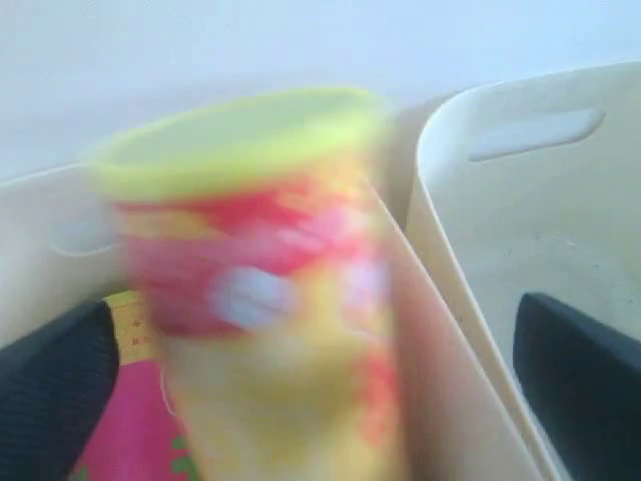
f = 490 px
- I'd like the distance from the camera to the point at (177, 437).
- Approximately 21.2 cm
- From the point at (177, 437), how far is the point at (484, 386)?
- Approximately 13.3 cm
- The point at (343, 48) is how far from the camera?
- Approximately 19.0 cm
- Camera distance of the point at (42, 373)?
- Approximately 9.0 cm
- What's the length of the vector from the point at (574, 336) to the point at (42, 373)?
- Approximately 10.0 cm
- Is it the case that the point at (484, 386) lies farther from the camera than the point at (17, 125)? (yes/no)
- No
